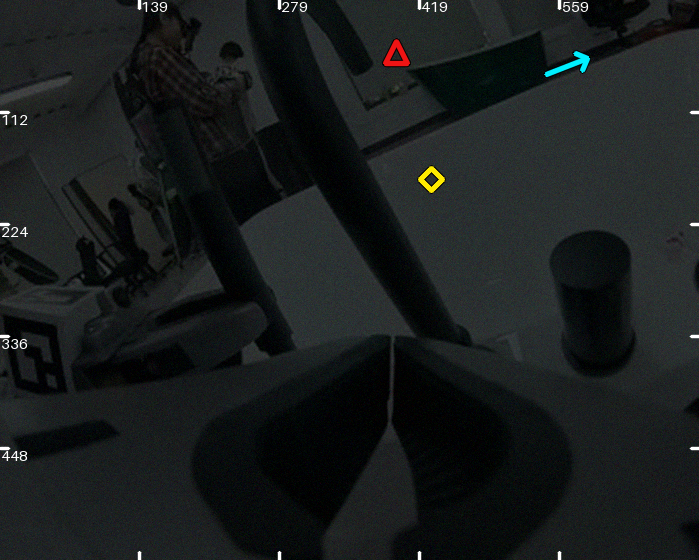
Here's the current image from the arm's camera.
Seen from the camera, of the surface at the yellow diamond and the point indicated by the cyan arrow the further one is the point indicated by the cyan arrow.
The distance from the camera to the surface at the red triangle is 262 cm.
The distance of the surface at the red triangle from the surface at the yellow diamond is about 281 cm.
